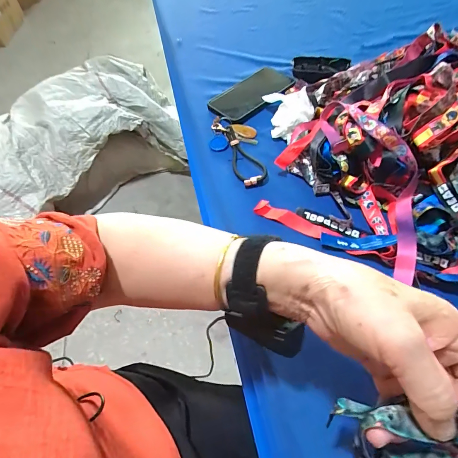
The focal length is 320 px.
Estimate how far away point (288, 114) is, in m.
0.507
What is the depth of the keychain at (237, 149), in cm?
52.1
